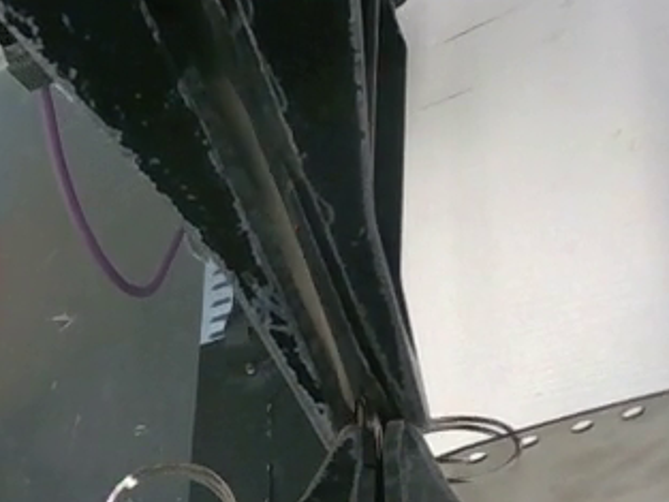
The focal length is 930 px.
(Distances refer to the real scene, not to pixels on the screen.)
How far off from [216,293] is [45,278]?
203 millimetres

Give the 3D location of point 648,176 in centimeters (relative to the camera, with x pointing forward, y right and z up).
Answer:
(43.9, 15.1, 3.5)

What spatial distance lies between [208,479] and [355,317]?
0.411 m

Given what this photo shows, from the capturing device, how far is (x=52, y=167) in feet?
2.616

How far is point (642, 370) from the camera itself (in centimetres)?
40.4

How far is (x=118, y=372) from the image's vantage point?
25.32 inches

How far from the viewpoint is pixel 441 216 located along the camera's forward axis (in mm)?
512

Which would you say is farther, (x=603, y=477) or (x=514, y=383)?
(x=514, y=383)

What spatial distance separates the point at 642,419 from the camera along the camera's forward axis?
172 millimetres

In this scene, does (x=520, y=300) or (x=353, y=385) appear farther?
(x=520, y=300)

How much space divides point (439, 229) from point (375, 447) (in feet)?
1.263

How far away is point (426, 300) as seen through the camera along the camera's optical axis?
497 mm

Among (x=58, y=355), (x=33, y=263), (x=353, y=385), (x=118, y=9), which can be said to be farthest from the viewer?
(x=33, y=263)

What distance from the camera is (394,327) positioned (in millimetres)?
142

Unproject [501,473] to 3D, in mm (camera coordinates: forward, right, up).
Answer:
(174, 32, -43)

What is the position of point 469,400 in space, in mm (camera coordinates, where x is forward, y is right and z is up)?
(455, 68, -75)

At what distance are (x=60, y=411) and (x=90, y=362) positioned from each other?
0.141 ft

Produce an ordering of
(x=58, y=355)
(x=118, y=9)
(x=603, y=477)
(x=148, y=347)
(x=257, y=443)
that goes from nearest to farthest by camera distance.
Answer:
(x=118, y=9), (x=603, y=477), (x=257, y=443), (x=148, y=347), (x=58, y=355)

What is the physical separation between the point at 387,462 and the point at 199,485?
0.454m

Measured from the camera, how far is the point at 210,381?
57.9 cm

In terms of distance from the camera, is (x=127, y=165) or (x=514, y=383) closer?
(x=514, y=383)

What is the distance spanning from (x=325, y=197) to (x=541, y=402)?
12.79 inches

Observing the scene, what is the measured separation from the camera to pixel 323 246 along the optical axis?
0.442ft
